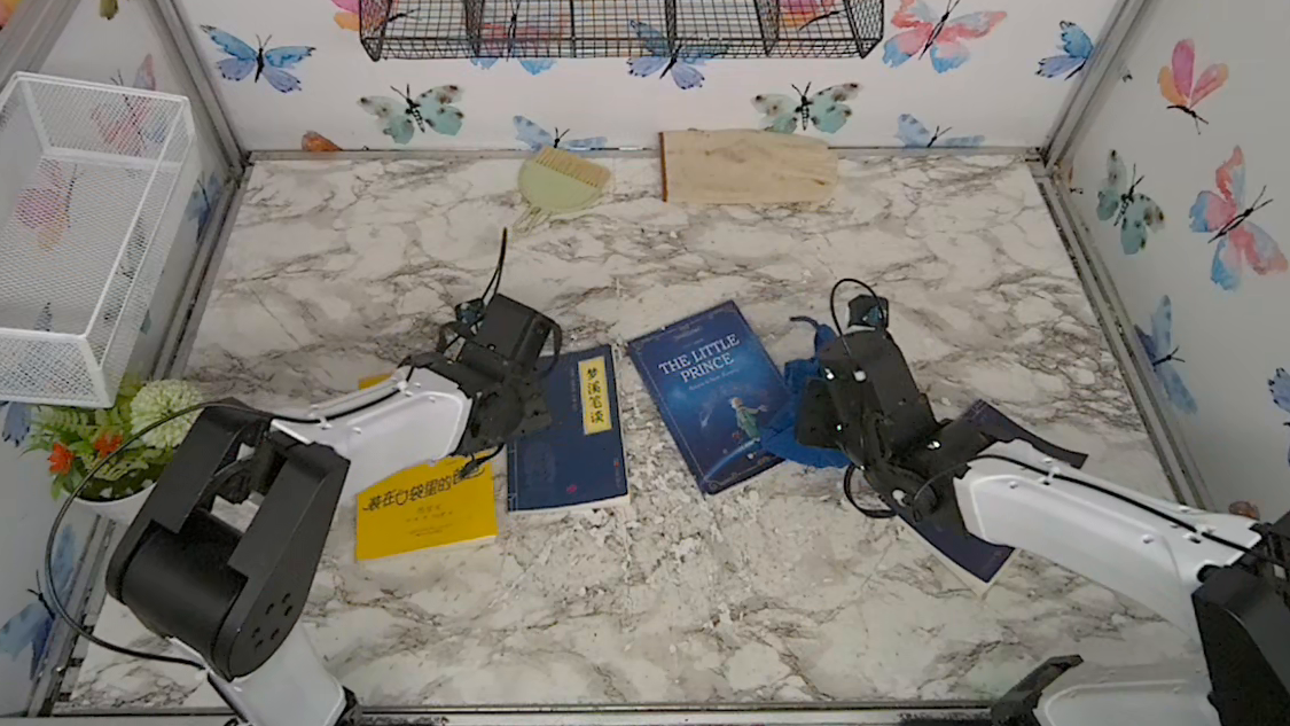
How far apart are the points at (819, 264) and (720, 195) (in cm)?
16.3
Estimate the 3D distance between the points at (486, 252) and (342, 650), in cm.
49.5
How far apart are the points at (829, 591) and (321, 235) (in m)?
0.755
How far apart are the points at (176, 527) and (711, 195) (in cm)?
83.3
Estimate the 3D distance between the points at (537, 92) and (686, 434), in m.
0.516
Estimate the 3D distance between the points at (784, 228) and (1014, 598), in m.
0.501
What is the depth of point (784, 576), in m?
0.865
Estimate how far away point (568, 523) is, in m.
0.898
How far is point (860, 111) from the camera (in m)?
1.229
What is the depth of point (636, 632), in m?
0.833
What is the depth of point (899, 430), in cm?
68.3
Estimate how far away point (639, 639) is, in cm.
82.7
